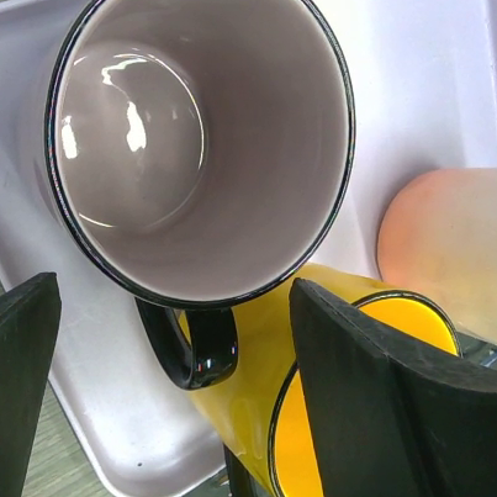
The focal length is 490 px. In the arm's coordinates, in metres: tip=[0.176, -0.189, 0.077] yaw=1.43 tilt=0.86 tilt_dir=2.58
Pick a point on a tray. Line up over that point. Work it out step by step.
Tray: at (417, 6)
Going straight down, the gripper lands at: (173, 285)
Gap right in the image ≈ 0.166 m
Gap up in the image ≈ 0.126 m
Image right, in the arm's axes = (cos(yaw), sin(yaw)) = (cos(1.43), sin(1.43)) = (0.140, 0.990)
Image up, in the arm's axes = (-sin(yaw), cos(yaw)) = (-0.990, 0.140)
Move = gap right * image right + gap up * image up = 0.166 * (0.140, 0.990) + 0.126 * (-0.990, 0.140) = (-0.102, 0.182) m
New position = tip + move = (0.176, -0.189) + (-0.102, 0.182) = (0.074, -0.007) m
Distance to move = sqrt((-0.102)^2 + 0.182^2) = 0.209 m
Lined up to begin with (within 0.02 m)? 0.209 >= 0.02, so no
